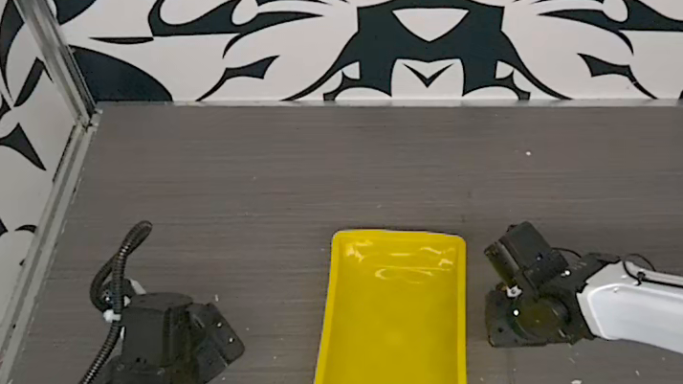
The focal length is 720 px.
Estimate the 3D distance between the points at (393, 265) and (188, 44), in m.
0.505
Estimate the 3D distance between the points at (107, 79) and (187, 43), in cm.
17.2
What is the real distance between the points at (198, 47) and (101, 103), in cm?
22.7
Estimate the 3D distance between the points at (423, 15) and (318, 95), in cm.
24.0
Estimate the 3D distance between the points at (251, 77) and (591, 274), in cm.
74.3
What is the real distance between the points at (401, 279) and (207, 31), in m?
0.516
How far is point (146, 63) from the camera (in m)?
1.218
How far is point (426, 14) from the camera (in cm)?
114.8
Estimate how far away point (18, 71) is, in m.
1.096
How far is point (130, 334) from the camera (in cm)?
64.6
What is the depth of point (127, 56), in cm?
119.9
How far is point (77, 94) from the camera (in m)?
1.225
